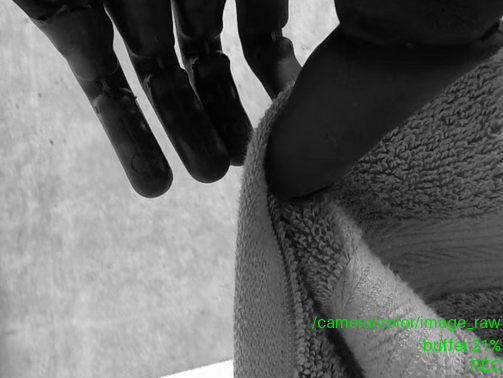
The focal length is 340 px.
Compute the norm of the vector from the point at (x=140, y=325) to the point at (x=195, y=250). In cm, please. roughly 17.0 cm
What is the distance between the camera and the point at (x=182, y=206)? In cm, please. roughly 66.7 cm
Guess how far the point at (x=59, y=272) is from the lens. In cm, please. roughly 60.9 cm
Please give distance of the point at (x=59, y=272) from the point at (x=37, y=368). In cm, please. roughly 16.6 cm
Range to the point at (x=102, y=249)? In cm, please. roughly 62.8 cm
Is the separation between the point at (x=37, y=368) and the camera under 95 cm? yes
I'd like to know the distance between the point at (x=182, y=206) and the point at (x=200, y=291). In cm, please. roughly 17.0 cm
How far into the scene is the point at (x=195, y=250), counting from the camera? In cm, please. roughly 66.4 cm
